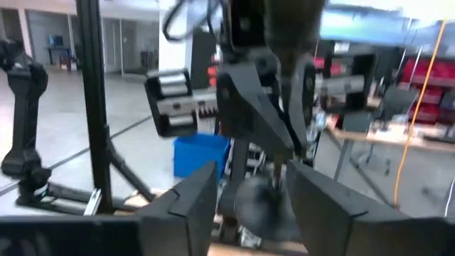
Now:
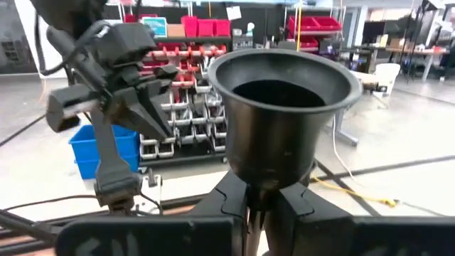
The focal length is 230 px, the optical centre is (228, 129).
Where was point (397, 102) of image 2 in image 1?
out of view
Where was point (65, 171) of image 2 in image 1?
[161, 165]
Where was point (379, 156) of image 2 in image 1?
out of view
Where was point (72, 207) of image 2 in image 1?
hidden
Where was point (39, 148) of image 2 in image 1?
[147, 140]
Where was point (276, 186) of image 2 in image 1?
on the gripper
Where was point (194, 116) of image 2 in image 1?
hidden
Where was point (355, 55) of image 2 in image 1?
out of view
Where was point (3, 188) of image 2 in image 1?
hidden
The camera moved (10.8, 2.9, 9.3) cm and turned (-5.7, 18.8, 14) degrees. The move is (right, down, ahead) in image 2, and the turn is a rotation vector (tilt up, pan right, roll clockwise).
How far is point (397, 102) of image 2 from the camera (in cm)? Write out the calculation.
In image 1: out of view, so can't triangulate
Estimated depth ≈ 425.2 cm
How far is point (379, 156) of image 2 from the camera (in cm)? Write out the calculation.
In image 1: out of view, so can't triangulate
Estimated depth ≈ 253.2 cm
